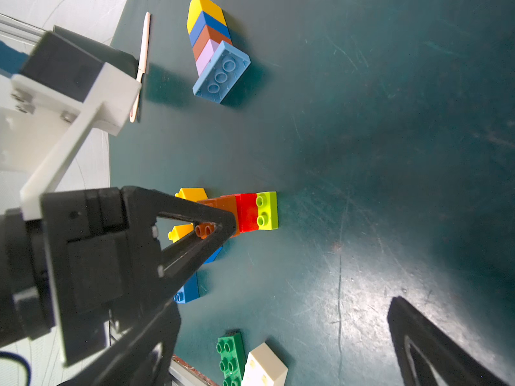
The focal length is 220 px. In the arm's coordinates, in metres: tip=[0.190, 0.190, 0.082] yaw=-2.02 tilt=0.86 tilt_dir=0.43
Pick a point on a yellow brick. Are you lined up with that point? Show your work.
Yellow brick: at (266, 198)
Where the gripper would land if lowered straight down: (350, 272)
Error right in the image ≈ -0.074 m
Error up in the image ≈ 0.048 m
Image right, in the arm's axes = (cos(yaw), sin(yaw)) = (cos(-2.02), sin(-2.02)) = (-0.434, -0.901)
Image up, in the arm's axes = (-sin(yaw), cos(yaw)) = (0.901, -0.434)
Move = error right * image right + error up * image up = -0.074 * (-0.434, -0.901) + 0.048 * (0.901, -0.434) = (0.075, 0.046) m
Target = tip + move = (0.190, 0.190) + (0.075, 0.046) = (0.265, 0.236) m
Length of the move = sqrt(0.075^2 + 0.046^2) = 0.088 m
Lined up (within 0.02 m)? 0.088 >= 0.02, so no
